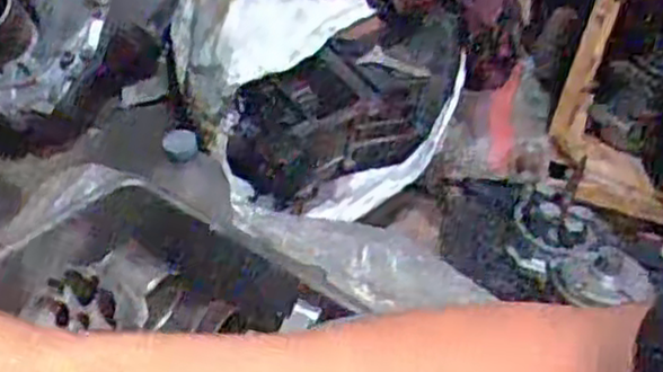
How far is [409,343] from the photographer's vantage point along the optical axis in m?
0.359

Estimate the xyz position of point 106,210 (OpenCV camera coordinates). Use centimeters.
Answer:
(-21.1, 2.3, 78.2)

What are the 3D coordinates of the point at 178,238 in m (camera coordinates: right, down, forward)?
(-0.143, 0.049, 0.787)

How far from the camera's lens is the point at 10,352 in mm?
265

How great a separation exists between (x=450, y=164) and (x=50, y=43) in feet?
1.912

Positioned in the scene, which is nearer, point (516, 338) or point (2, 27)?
point (516, 338)

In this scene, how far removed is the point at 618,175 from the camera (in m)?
1.287

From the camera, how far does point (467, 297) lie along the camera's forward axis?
3.481 ft

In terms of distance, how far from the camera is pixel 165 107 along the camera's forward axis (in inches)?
46.44

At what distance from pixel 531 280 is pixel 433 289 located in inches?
6.78

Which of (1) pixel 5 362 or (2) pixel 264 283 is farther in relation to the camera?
(2) pixel 264 283

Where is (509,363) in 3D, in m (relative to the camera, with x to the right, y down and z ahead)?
(0.074, 0.074, 0.366)

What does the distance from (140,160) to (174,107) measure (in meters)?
0.123

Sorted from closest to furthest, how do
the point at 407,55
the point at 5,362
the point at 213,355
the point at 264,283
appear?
the point at 5,362, the point at 213,355, the point at 264,283, the point at 407,55

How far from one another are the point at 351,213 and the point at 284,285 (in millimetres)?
394

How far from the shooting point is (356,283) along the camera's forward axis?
3.441ft

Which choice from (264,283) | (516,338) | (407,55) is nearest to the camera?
(516,338)

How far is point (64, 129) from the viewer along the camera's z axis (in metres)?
1.191

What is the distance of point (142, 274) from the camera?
2.554ft

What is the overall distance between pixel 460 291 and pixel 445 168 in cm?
23.7

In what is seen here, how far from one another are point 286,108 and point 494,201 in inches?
13.86

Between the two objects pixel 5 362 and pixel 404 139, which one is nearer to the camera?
pixel 5 362

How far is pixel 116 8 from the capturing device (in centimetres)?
122.4
